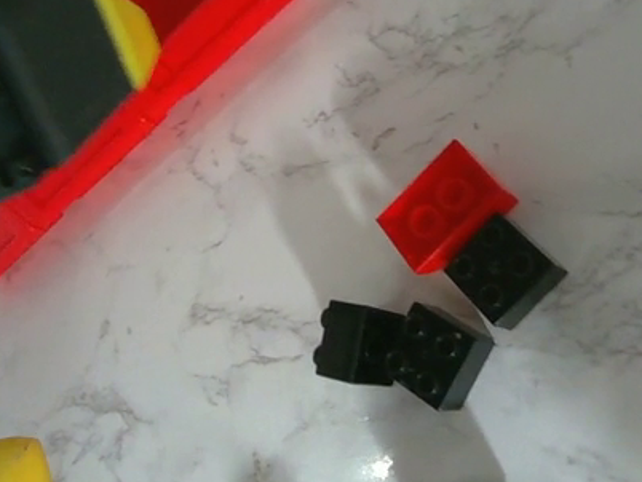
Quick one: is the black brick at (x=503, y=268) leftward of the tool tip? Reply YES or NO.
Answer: NO.
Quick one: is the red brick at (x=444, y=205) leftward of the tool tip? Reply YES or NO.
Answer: NO.
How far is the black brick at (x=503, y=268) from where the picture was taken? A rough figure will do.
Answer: 23 centimeters.
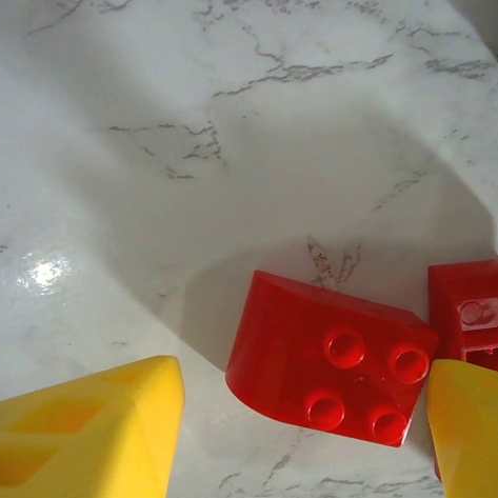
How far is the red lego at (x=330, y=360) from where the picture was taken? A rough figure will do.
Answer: 9 centimeters.
